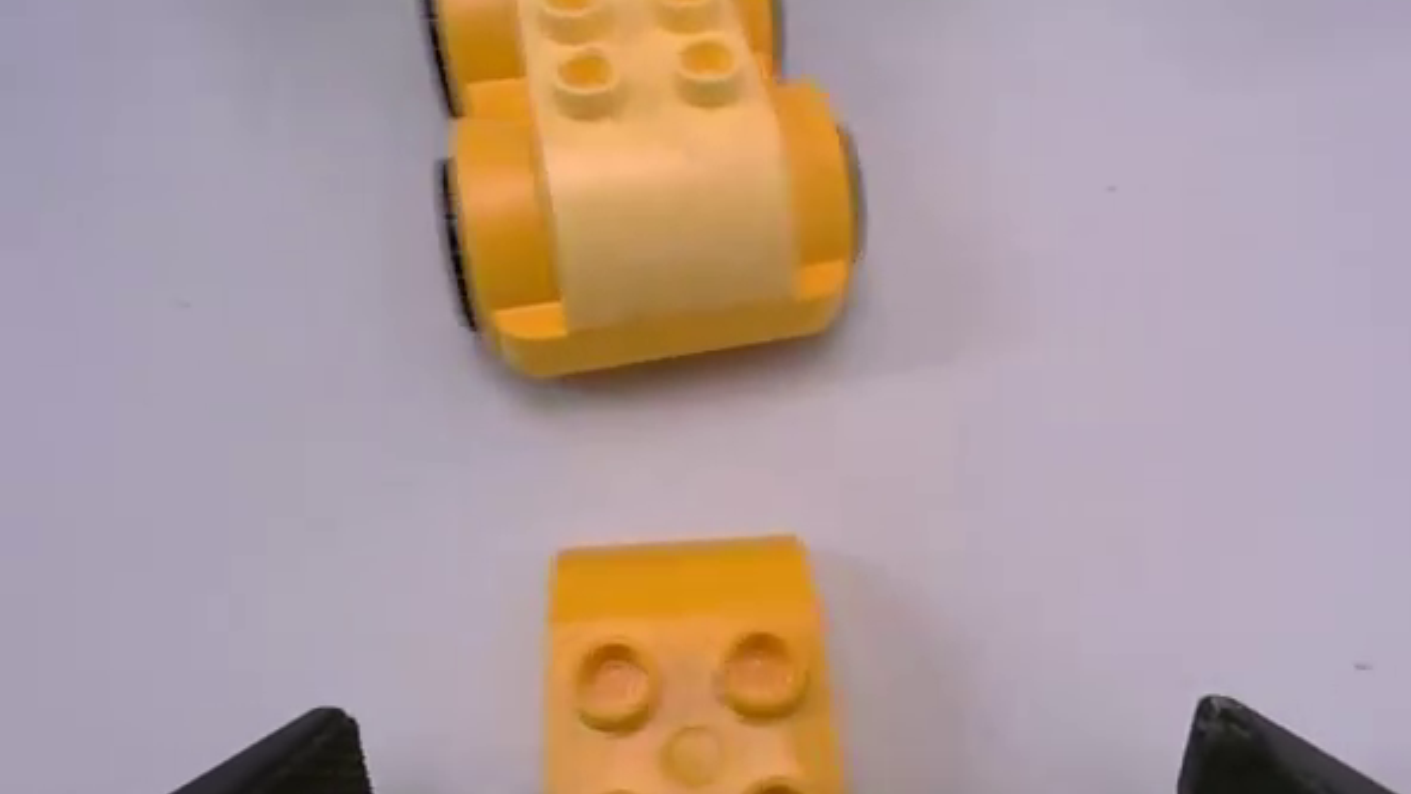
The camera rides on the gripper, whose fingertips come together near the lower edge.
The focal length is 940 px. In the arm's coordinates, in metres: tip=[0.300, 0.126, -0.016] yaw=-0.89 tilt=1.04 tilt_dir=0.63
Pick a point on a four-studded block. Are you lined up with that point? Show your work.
Four-studded block: at (697, 764)
Going straight down, the gripper lands at: (770, 762)
Error right in the image ≈ -0.008 m
Error up in the image ≈ 0.000 m
Image right, in the arm's axes = (cos(yaw), sin(yaw)) = (cos(-0.89), sin(-0.89)) = (0.629, -0.777)
Image up, in the arm's axes = (-sin(yaw), cos(yaw)) = (0.777, 0.629)
Move = error right × image right + error up × image up = -0.008 × (0.629, -0.777) + 0.000 × (0.777, 0.629) = (-0.005, 0.006) m
Goal = tip + move = (0.300, 0.126) + (-0.005, 0.006) = (0.295, 0.132) m
Length of the move = √((-0.005)² + 0.006²) = 0.008 m
Lined up (within 0.02 m)? 0.008 < 0.02, so yes
